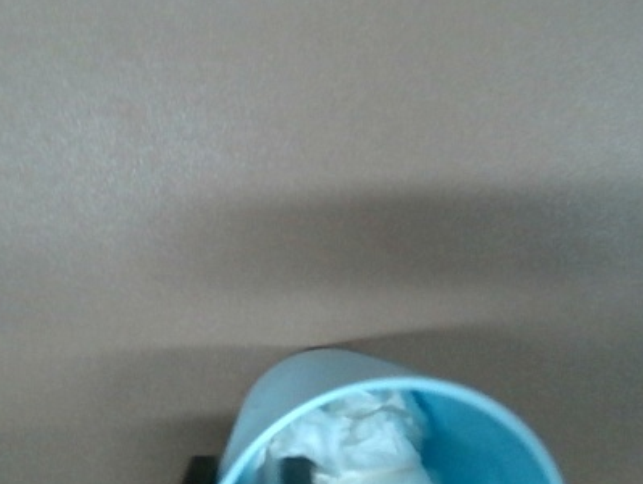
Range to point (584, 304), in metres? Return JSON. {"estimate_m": 0.204}
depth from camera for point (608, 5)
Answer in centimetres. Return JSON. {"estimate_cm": 19.7}
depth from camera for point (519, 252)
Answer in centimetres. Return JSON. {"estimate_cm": 20.2}
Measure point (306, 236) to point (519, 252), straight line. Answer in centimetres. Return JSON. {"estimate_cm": 6.8}
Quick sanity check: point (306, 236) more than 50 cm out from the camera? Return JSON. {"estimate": false}
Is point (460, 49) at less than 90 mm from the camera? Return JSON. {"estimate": false}
